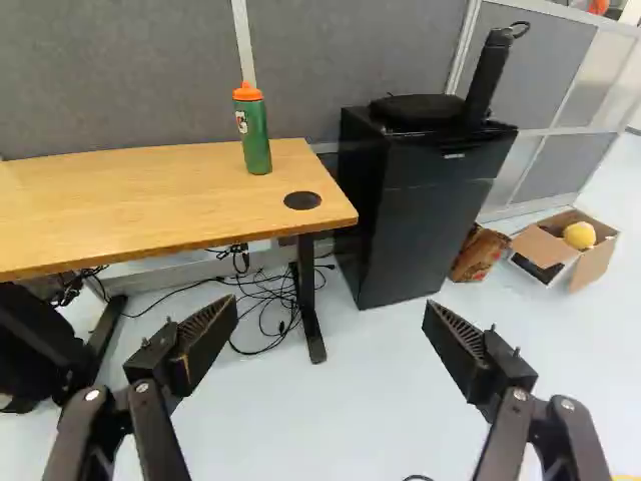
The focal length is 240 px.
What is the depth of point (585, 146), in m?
1.635
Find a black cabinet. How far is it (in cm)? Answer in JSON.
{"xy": [401, 219], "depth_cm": 86.7}
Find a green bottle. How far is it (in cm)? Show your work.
Pixel: (256, 137)
Edge pixels: (238, 130), (267, 125)
Size in the image = √((267 - 238)² + (130 - 125)²) = 29 px
Physical size ≈ 7.6 cm
Depth = focal length × physical size / size in the image = 240 × 7.6 / 29 = 62.9 cm
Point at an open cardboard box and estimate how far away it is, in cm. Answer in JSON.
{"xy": [592, 266], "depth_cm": 124.6}
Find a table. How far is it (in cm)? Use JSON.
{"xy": [120, 195], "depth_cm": 59.1}
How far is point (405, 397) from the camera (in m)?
0.883
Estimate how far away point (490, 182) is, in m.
0.885
